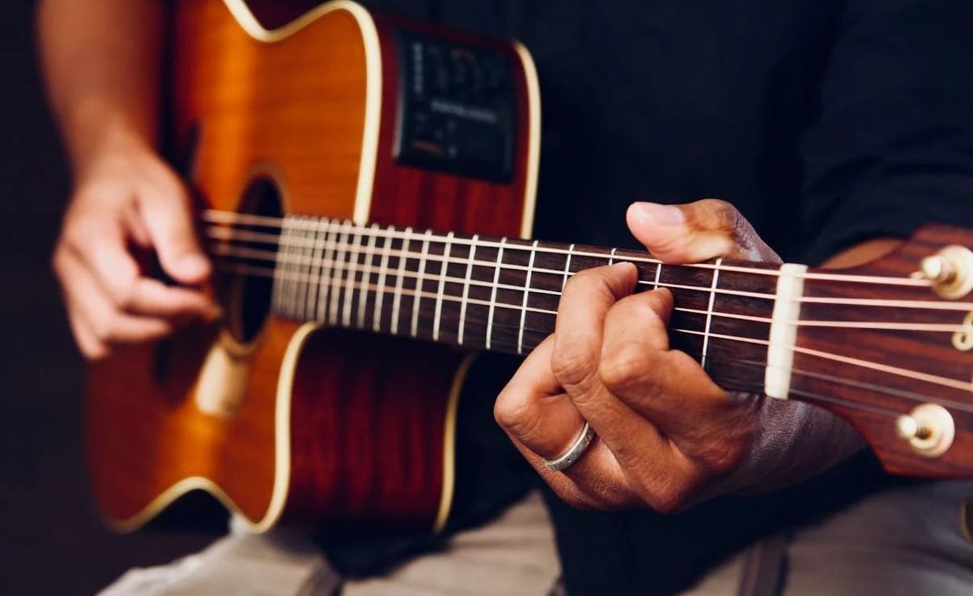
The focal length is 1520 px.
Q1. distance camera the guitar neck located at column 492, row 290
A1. 1009 millimeters

